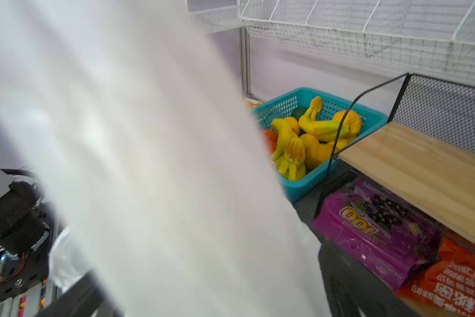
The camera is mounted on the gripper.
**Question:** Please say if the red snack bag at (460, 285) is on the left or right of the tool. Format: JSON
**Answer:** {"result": "right"}

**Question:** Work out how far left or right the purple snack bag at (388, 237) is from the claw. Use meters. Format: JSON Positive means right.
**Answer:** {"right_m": 0.247}

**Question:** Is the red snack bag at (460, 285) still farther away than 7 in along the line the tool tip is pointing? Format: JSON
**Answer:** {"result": false}

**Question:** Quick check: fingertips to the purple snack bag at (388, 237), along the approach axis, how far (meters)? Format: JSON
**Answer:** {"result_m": 0.145}

